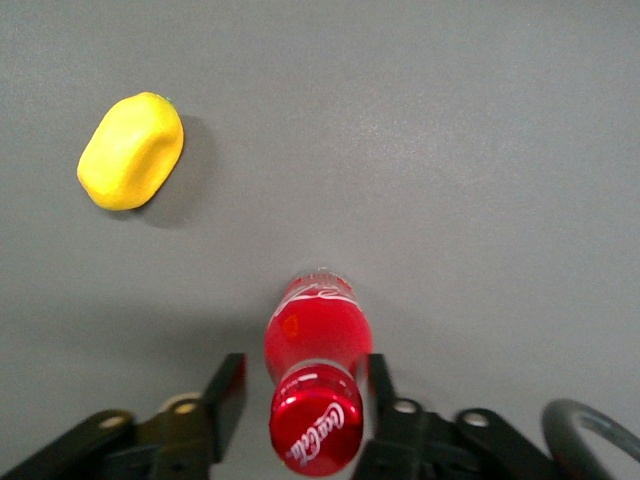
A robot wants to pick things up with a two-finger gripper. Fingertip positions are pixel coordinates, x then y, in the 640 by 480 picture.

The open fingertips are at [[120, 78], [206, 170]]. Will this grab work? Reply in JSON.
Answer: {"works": true}

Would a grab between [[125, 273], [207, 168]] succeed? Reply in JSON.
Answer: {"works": false, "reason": "misses"}

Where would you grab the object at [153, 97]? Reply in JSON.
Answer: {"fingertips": [[101, 209], [177, 99]]}

